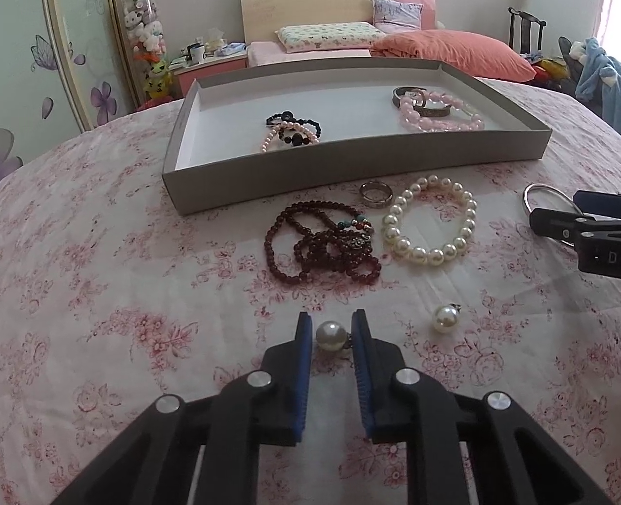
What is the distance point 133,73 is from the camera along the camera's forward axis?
1.559m

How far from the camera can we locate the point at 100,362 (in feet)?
0.401

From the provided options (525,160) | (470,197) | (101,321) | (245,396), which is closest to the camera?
(245,396)

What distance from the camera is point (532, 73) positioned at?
0.956 m

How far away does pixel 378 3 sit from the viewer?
1.536m

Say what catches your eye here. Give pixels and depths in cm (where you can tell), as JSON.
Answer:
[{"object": "grey tray", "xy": [356, 158], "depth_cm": 18.2}, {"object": "silver ring", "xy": [375, 193]}, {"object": "pearl earring", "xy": [330, 336], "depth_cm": 12.3}, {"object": "white pearl bracelet", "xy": [429, 221]}]

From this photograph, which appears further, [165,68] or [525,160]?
[165,68]

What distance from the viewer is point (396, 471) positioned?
0.298 ft

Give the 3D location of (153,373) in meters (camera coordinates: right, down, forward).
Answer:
(-0.075, 0.057, 0.121)

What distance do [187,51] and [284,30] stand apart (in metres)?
0.663

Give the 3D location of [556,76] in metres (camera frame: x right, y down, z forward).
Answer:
(1.762, -1.287, 1.332)

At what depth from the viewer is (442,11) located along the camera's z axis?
68.71 inches

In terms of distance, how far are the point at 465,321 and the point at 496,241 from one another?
0.064 m

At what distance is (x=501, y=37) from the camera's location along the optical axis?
6.380 feet

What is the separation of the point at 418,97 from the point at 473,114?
6.1cm

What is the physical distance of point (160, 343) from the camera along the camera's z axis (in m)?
0.131

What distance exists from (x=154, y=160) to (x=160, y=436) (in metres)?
0.250

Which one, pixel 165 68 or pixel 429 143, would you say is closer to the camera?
pixel 429 143
